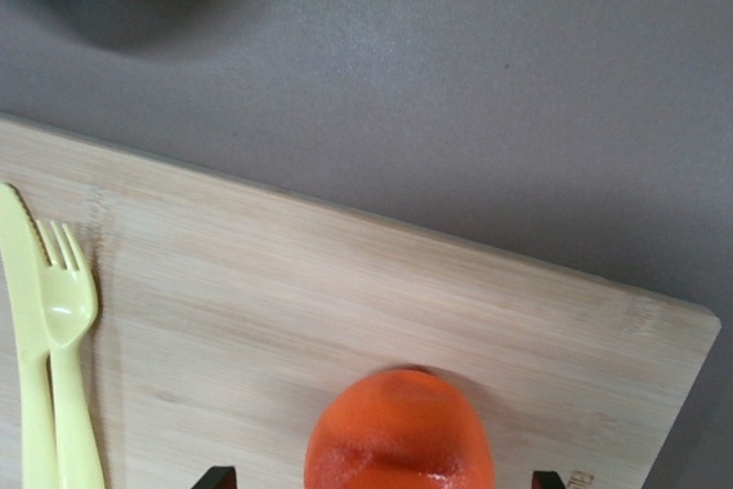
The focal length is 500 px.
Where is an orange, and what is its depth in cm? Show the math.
Location: (399, 467)
Edges: (304, 467), (494, 467)
Apparent size = 494 - 304 = 190 px
Physical size ≈ 7.3 cm
Distance from the camera = focal length · physical size / apparent size = 500 · 7.3 / 190 = 19.2 cm
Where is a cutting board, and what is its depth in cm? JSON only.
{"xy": [322, 355], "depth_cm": 22.2}
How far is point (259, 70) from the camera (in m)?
0.199
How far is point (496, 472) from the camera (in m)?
0.231
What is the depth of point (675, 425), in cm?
22.8
